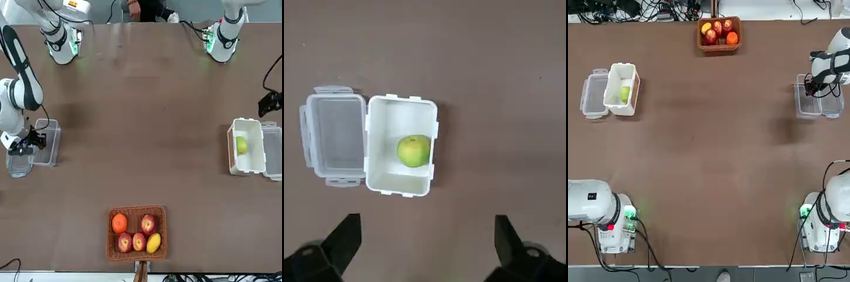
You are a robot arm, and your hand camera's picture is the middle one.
From the end effector fingertips to the white plastic box near (402, 183) it is four hundred thirty-four millimetres.
Depth-wise, along the approach, the green apple near (414, 150) lies in front of the fingers by three hundred forty-seven millimetres.
To be in line with the green apple near (414, 150), the fingertips should slide fifty-seven millimetres left.
